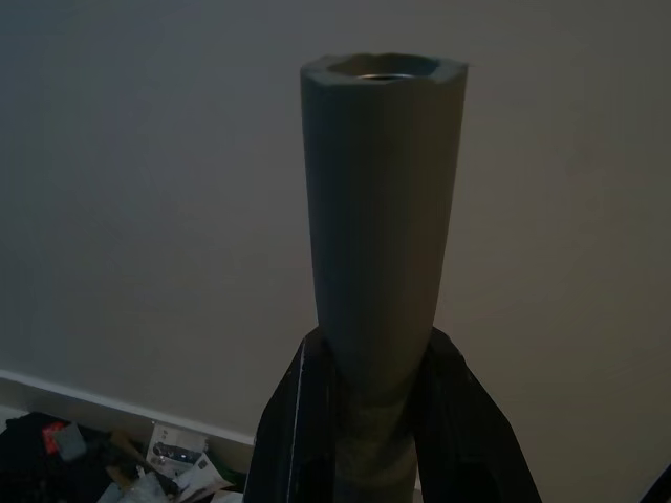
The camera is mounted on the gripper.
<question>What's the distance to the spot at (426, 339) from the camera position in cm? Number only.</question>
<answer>8.3</answer>
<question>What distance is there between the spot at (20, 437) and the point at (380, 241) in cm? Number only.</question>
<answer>105.9</answer>
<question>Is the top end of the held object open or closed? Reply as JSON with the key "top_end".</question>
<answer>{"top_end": "open"}</answer>
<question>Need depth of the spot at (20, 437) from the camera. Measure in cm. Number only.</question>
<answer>83.3</answer>
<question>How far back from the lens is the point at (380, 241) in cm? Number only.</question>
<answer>6.3</answer>
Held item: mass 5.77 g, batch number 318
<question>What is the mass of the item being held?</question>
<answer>5.77 g</answer>
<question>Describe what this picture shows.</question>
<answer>In a dimly lit room, a gripper holds up a greyish tube-like object in front of a plain wall, with assorted clutter at the lower left.</answer>
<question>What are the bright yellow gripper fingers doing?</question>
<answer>They're black, and holding something.</answer>
